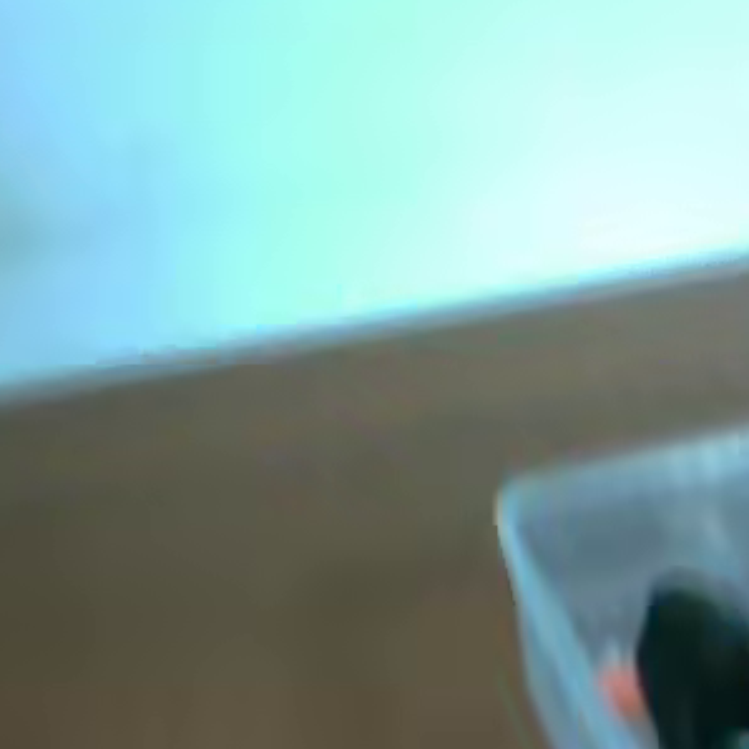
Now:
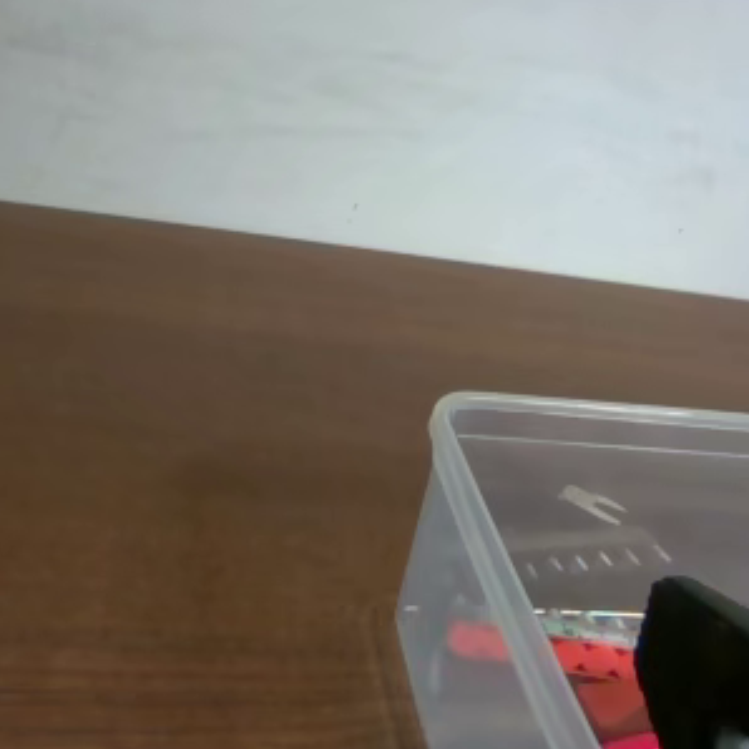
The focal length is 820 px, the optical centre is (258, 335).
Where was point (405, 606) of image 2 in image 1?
[532, 669]
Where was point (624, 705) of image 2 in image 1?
hidden
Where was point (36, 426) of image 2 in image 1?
[182, 578]
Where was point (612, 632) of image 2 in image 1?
hidden
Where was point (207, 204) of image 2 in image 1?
[276, 315]
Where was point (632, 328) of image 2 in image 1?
[704, 309]
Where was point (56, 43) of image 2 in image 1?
[107, 226]
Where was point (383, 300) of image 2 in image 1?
[457, 357]
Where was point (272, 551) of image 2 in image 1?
[407, 643]
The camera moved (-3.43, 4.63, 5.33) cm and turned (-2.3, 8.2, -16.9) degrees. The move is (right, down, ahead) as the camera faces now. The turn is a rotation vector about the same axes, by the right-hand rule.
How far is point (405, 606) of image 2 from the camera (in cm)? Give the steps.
Match in image 1: (532, 669)
Lens distortion: small
With the camera's turn undone = (532, 669) rotated by (2.3, -8.2, 16.9) degrees = (307, 668)
Parallax in x = 307 - 405 = -98 px
Pixels from centre = 307 - 258 = 49 px
Depth = (focal length * move right - pixels from centre * move ahead) / parallax = (820 * (-3.43) - 49 * 5.33) / (-98) = (-2812.6 - 261.17) / (-98) = -3073.77 / (-98) = 31.4 cm
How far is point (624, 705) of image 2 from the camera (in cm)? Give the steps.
Match in image 1: hidden, so can't triangulate
Estimated depth ~ 30.3 cm
